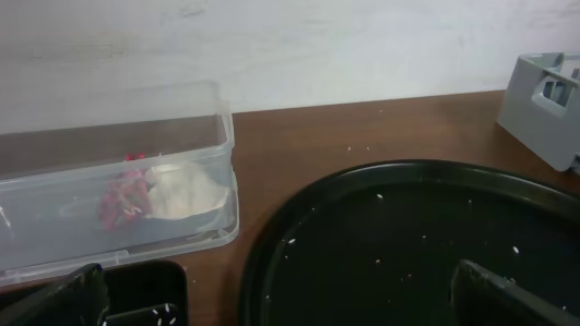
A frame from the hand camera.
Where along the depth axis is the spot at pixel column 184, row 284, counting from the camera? It's roughly 26.0 cm from the lens.
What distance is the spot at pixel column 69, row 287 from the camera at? Estimated at 7.9 cm.
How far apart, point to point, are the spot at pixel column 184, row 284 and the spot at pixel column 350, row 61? 47.8 cm
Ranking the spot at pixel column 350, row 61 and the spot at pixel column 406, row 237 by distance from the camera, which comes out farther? The spot at pixel column 350, row 61 lies farther out.
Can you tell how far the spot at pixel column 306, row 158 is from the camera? Roughly 48.6 cm from the viewpoint.
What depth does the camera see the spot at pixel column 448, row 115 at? Approximately 59.4 cm.
